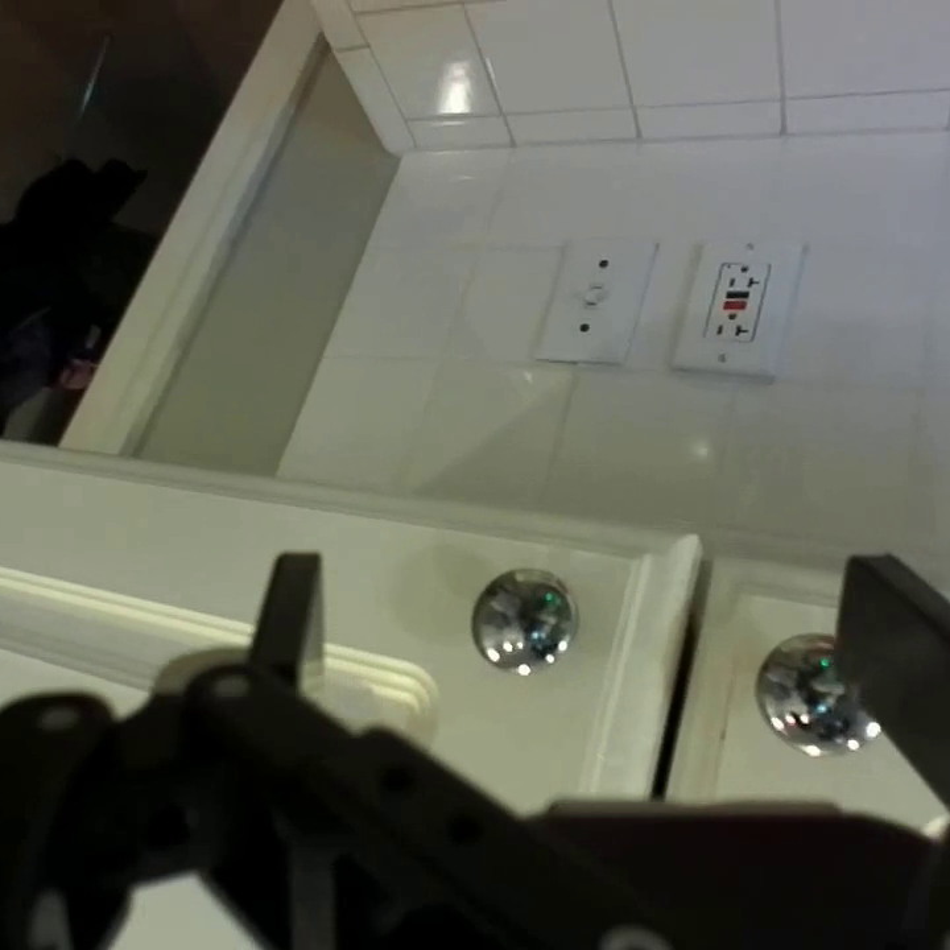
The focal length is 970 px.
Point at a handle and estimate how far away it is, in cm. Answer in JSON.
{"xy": [527, 622], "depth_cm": 27.6}
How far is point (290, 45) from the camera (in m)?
1.06
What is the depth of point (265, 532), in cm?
34.8
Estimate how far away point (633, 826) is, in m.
0.09
